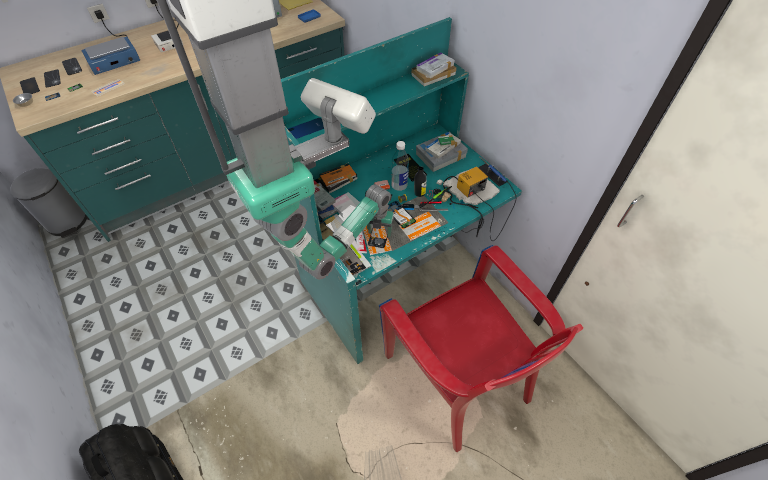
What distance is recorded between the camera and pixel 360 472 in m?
2.080

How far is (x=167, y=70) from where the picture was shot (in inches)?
95.61

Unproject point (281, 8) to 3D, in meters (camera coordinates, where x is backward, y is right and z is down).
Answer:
(-2.831, -0.635, -1.433)

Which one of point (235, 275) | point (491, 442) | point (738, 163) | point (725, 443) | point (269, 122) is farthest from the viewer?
point (235, 275)

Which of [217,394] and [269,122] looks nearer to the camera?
[269,122]

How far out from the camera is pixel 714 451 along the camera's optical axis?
1856 mm

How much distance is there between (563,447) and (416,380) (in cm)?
74.6

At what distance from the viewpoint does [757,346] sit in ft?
4.875

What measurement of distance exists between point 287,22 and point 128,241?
1.673 meters

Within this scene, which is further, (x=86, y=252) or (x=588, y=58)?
(x=86, y=252)

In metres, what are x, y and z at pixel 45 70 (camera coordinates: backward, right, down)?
(-2.432, -1.800, -0.901)

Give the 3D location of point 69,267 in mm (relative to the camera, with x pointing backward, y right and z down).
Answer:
(-2764, -1900, 166)

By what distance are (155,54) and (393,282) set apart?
1.839 m

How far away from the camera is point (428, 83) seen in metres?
1.985

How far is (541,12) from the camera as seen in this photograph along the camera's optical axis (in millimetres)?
1597

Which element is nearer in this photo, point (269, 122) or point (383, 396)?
point (269, 122)

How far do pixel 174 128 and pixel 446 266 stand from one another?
1.776 meters

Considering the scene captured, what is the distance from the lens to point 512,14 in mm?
1706

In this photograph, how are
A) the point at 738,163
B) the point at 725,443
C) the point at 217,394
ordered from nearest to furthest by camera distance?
the point at 738,163 < the point at 725,443 < the point at 217,394

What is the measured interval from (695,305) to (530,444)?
99.5 centimetres

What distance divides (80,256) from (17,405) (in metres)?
1.386

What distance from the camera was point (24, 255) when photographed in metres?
2.457

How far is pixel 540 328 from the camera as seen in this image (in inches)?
98.81
